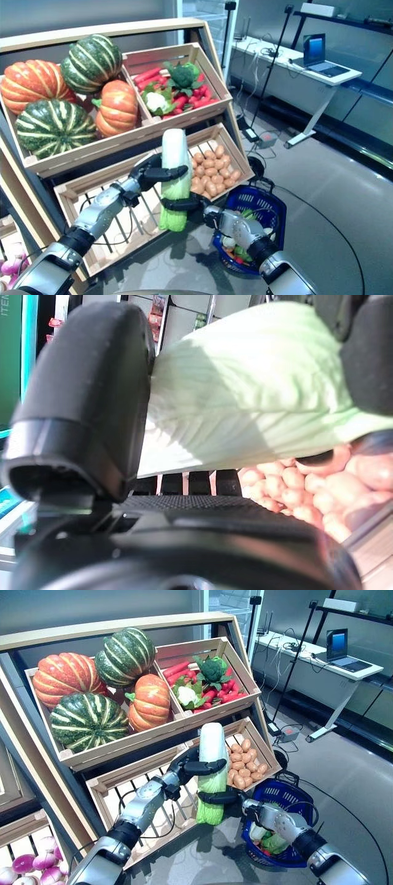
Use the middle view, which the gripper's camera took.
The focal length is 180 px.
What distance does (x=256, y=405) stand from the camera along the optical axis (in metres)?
0.083

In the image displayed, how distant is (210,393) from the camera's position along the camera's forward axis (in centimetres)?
8.5
